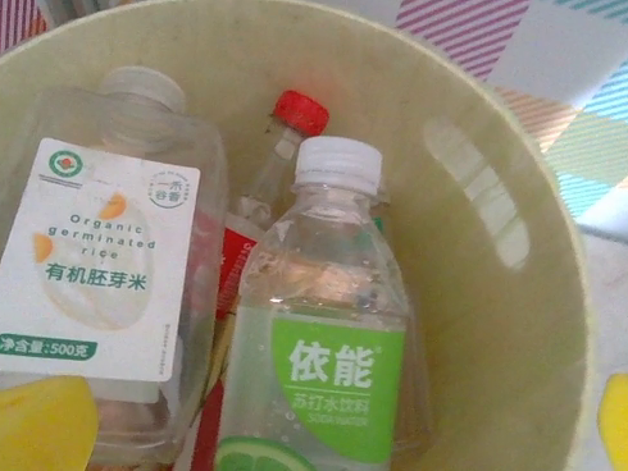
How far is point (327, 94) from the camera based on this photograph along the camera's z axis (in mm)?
276

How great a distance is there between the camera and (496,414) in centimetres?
21.0

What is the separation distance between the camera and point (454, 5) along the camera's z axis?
0.35 metres

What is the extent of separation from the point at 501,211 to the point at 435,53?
8.2cm

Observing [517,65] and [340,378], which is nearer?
[340,378]

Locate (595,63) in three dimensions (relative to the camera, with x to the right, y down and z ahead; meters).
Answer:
(0.216, -0.132, 0.366)

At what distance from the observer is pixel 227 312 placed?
0.25 metres

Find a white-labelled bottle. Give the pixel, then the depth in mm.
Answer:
[87,274], 182 mm

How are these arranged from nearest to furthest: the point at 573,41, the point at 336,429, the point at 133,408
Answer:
the point at 336,429, the point at 133,408, the point at 573,41

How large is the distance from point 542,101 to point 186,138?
324 millimetres

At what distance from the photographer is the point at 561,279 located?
201 mm

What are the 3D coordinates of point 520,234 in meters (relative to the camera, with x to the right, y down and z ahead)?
(0.095, 0.000, 0.226)

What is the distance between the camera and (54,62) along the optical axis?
218 mm

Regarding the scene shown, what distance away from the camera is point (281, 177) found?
288mm

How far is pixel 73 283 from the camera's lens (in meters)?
0.18

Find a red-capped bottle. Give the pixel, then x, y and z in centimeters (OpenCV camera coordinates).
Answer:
[300, 111], at (-0.7, -6.9, 27.9)

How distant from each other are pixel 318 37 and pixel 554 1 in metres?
0.19

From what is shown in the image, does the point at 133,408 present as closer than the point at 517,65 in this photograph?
Yes

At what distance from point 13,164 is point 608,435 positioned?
20.5cm

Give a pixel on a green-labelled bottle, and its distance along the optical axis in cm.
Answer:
(326, 339), 15.7 cm
